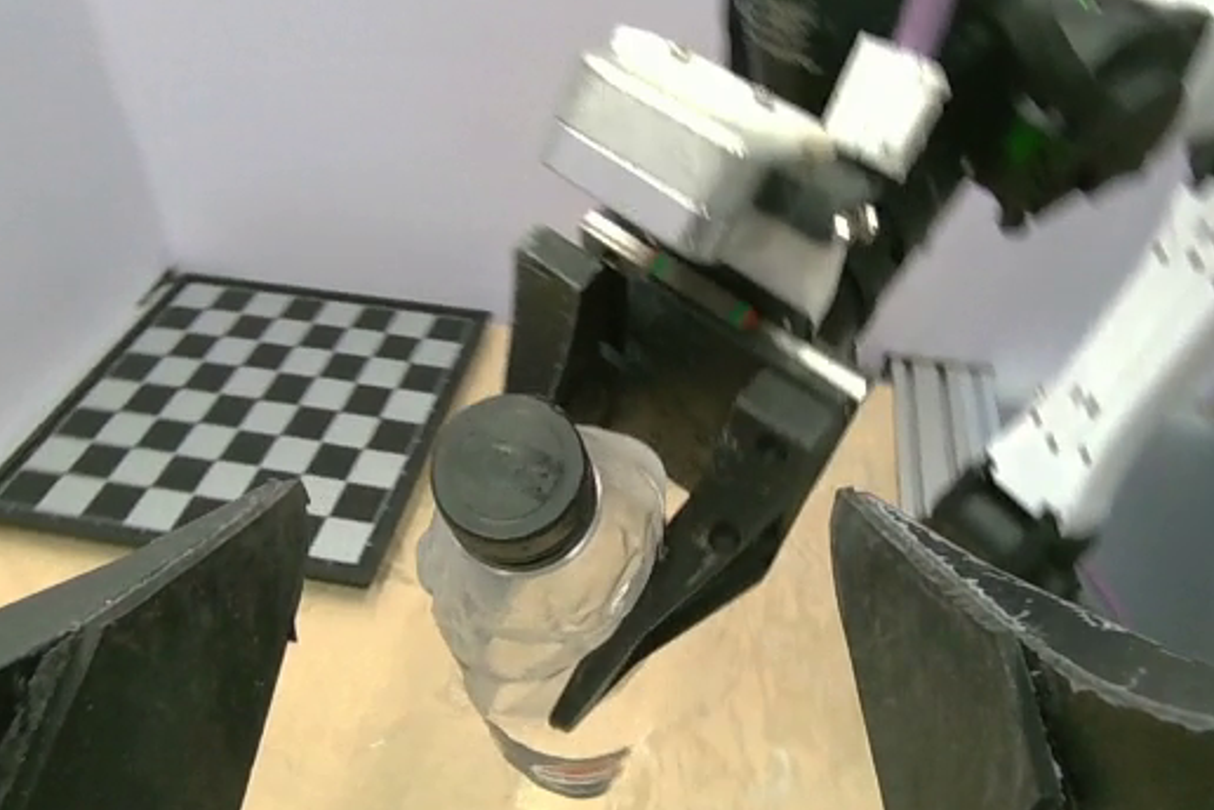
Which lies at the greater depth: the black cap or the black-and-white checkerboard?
the black-and-white checkerboard

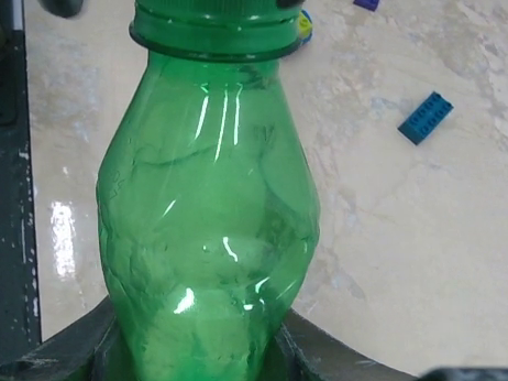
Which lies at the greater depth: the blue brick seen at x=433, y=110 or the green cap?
the blue brick

